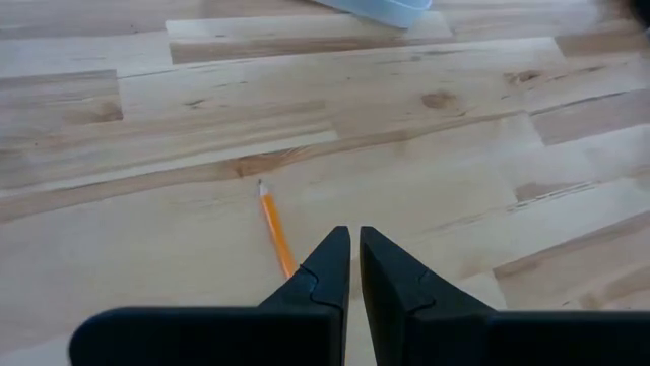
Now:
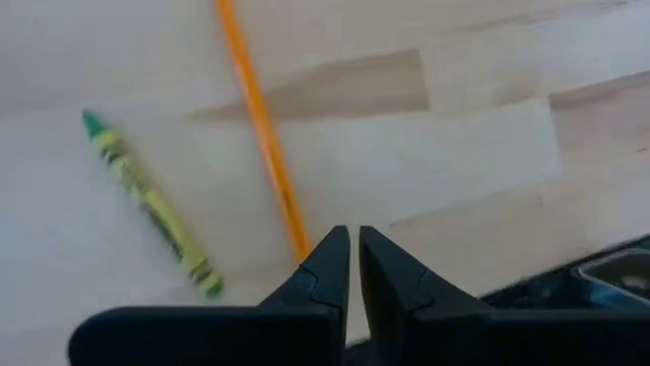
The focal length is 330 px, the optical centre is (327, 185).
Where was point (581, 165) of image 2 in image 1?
hidden
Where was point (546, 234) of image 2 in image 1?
out of view
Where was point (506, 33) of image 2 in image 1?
[455, 231]
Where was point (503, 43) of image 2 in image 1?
[454, 237]
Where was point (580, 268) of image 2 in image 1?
out of view
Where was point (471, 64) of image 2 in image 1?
[437, 254]
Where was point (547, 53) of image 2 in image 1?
[485, 241]
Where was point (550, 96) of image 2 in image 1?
[494, 269]
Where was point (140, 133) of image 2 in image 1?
hidden
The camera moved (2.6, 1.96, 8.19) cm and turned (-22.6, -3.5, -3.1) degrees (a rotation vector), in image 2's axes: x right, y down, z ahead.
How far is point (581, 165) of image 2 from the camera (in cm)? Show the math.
In image 1: hidden, so can't triangulate
Depth by eye ≈ 18.5 cm
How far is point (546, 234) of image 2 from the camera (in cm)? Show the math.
In image 1: out of view, so can't triangulate
Depth by eye ≈ 18.3 cm
